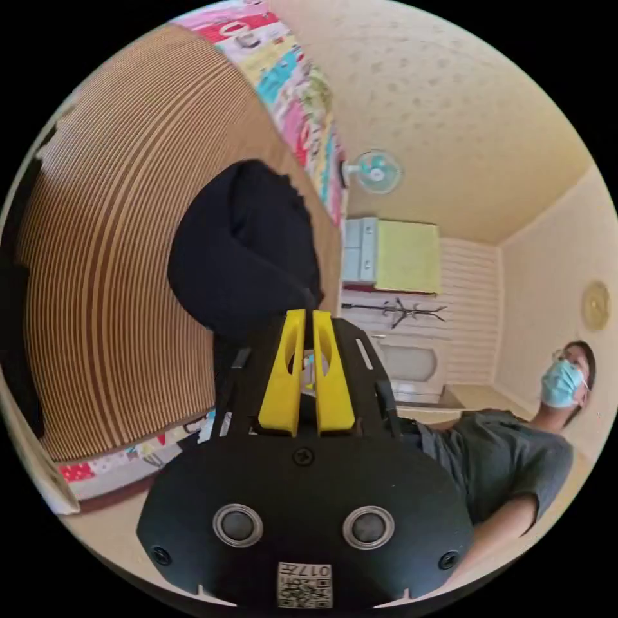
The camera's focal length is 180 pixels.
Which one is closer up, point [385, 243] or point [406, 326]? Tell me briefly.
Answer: Point [385, 243], by the look of it.
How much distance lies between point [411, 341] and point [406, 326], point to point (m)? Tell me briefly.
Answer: 0.24 meters or so.
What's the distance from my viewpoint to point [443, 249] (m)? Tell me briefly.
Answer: Estimated at 2.21 meters.
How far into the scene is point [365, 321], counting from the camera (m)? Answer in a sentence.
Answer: The camera is 2.62 meters from point [365, 321].
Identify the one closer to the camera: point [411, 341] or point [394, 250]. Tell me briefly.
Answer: Point [394, 250], by the look of it.
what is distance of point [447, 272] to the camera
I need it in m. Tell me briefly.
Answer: Somewhere near 2.22 meters.
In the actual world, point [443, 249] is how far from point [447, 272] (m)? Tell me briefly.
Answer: 0.36 meters or so.
